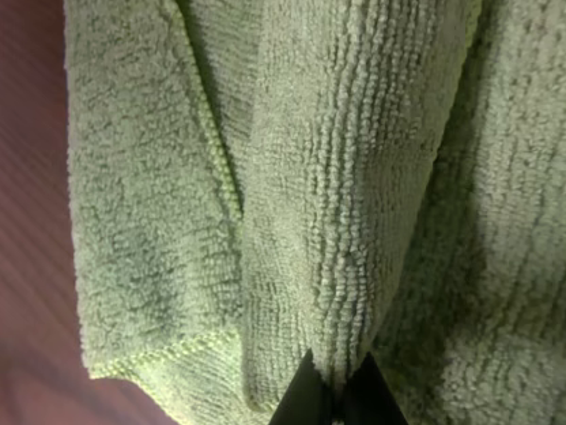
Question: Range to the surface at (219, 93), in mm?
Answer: 126 mm.

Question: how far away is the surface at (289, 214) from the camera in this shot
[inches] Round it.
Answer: 4 in.

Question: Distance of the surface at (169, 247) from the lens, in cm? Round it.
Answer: 13 cm.

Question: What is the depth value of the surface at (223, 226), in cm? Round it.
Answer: 12 cm.

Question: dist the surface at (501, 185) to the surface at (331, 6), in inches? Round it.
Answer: 2 in.

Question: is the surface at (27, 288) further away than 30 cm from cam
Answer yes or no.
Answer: No.

